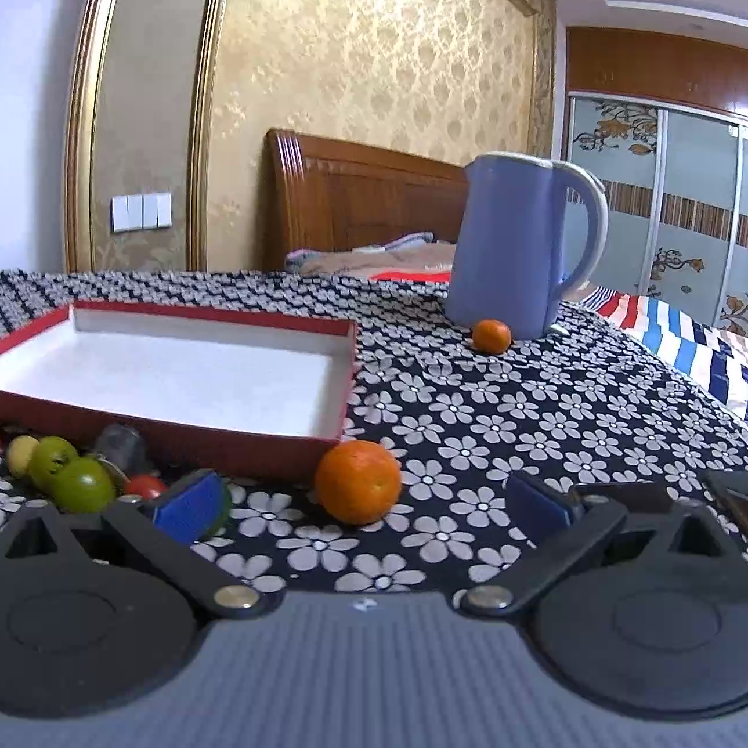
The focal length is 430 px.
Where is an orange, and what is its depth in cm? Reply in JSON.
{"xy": [357, 480], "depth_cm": 20.3}
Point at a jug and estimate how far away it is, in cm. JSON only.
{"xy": [521, 250], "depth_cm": 49.3}
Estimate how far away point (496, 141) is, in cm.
219.3
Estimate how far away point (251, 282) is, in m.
0.65
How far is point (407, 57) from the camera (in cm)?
153.0
